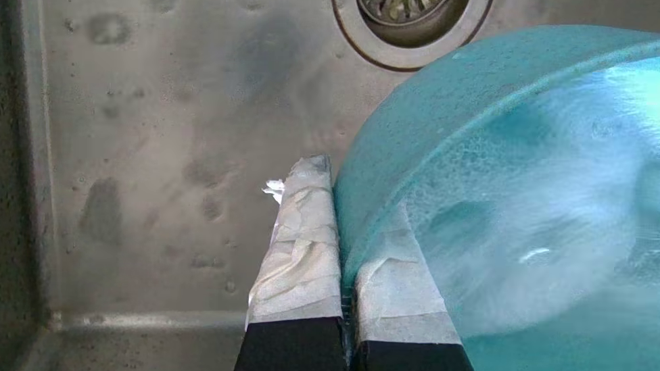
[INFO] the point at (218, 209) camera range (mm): 316
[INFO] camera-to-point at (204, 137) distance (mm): 295
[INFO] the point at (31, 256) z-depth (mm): 270
